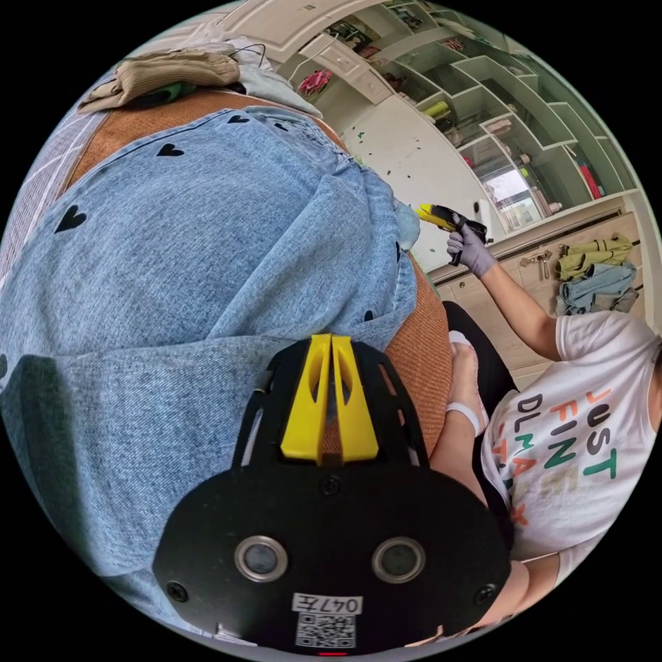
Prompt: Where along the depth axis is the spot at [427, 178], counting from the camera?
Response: roughly 6.8 feet

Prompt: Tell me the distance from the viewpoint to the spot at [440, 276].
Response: roughly 8.3 feet

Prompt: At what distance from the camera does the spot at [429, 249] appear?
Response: roughly 8.1 feet

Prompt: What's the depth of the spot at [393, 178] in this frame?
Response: roughly 7.7 feet

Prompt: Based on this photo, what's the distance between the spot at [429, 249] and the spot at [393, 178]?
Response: roughly 4.2 feet

